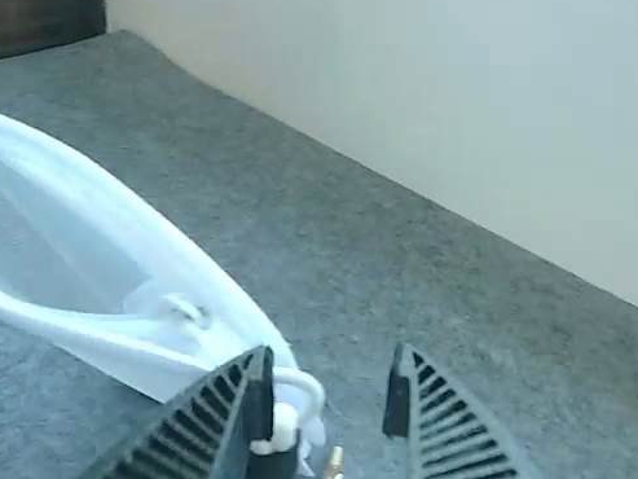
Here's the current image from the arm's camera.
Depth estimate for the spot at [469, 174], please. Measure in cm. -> About 48.9 centimeters.
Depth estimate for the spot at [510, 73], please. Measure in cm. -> About 43.6 centimeters.
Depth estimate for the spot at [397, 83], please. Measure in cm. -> About 49.6 centimeters.
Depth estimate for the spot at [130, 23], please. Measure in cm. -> About 68.5 centimeters.
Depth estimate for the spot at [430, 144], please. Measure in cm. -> About 50.0 centimeters.
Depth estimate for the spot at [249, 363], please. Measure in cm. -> About 12.4 centimeters.
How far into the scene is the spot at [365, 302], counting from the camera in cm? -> About 40.0 centimeters.
